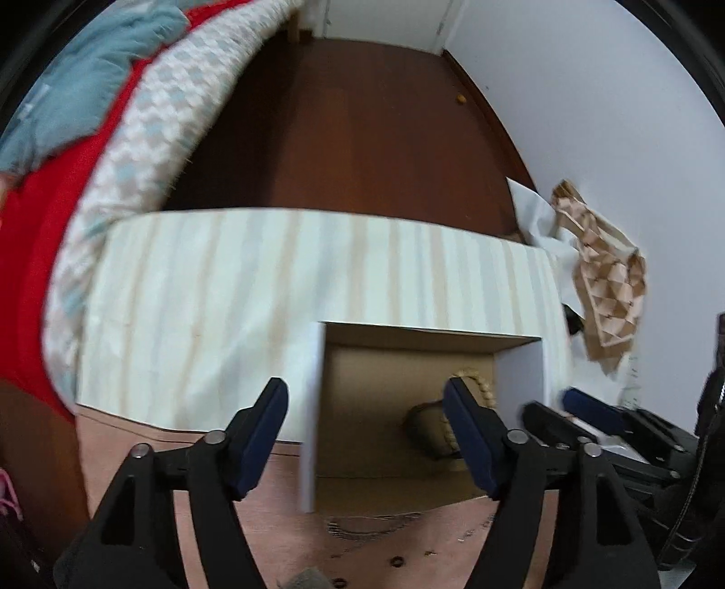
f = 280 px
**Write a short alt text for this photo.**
Robot grippers over an open box

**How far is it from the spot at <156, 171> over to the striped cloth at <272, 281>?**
259 millimetres.

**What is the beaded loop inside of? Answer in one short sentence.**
The beaded loop is in the open box.

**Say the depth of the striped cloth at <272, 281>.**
237 millimetres.

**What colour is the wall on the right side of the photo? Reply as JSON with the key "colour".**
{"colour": "white"}

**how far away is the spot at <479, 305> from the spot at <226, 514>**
275 millimetres.

